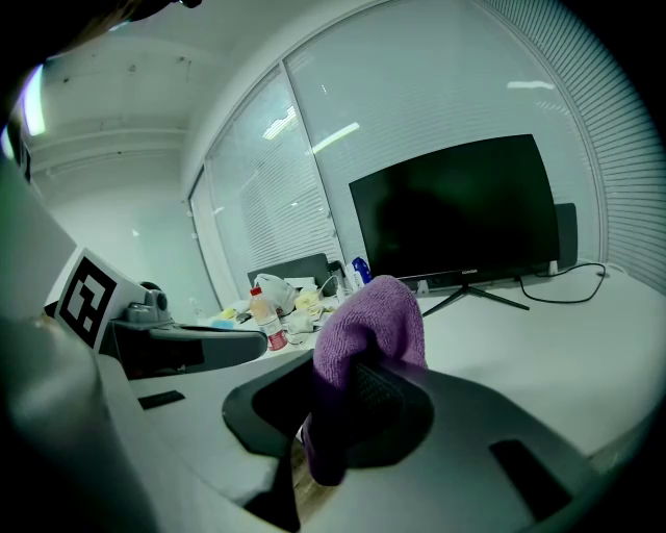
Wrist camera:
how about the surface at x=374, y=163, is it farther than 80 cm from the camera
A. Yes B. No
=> B
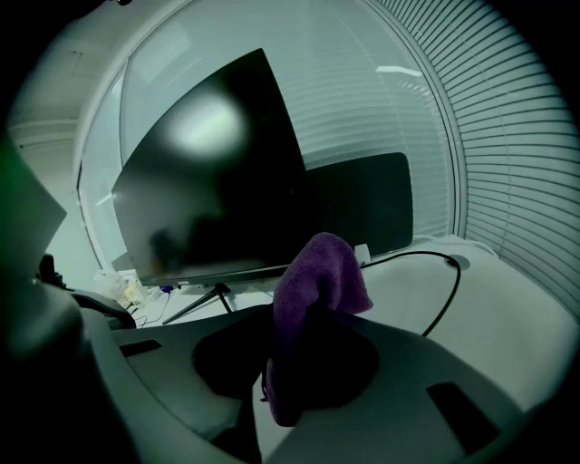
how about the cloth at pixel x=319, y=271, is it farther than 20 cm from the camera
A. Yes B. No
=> B
